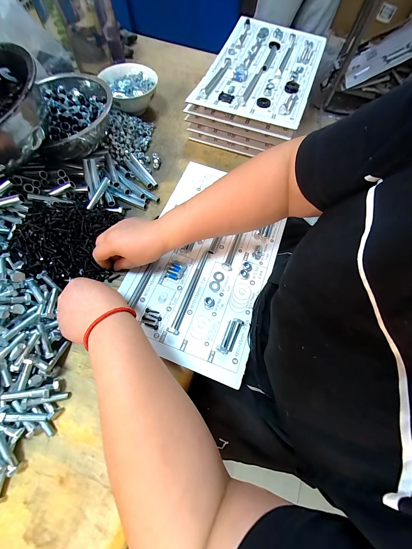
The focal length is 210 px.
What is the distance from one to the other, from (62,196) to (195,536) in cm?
48.0

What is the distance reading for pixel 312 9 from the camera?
929 millimetres

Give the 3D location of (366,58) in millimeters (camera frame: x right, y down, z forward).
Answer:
(1107, -1489, 1478)

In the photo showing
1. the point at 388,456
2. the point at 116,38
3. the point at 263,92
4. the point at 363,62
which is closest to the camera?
the point at 388,456

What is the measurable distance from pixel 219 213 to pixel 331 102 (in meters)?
2.134

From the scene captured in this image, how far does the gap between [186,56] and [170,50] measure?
0.051 metres

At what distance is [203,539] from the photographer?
14.0 centimetres

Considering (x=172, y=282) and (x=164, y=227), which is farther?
(x=172, y=282)

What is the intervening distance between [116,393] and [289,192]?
31.2 centimetres

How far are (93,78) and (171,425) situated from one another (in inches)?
24.45

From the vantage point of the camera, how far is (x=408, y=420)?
0.396 ft

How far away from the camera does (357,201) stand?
19.4 centimetres

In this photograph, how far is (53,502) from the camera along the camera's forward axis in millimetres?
265

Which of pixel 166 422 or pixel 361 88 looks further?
pixel 361 88

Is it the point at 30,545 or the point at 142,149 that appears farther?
the point at 142,149

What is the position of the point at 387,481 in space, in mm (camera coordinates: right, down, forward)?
(99, 113, 117)

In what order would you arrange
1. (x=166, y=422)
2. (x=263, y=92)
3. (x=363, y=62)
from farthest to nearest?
(x=363, y=62), (x=263, y=92), (x=166, y=422)

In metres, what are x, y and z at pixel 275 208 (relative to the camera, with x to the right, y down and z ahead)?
(0.099, -0.094, 0.308)

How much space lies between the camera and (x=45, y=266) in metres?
0.339

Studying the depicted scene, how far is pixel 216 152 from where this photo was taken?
51.7 cm

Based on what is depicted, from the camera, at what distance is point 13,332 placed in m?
0.281

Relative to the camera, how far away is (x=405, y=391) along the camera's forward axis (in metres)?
0.130

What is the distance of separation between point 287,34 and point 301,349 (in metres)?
0.799
